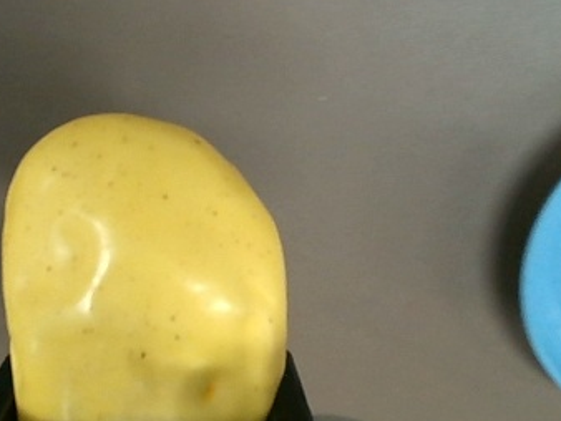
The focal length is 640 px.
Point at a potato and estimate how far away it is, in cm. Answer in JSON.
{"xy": [145, 285], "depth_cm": 12.5}
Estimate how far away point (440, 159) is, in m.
0.34
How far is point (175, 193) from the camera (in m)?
0.13
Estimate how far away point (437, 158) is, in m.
0.34
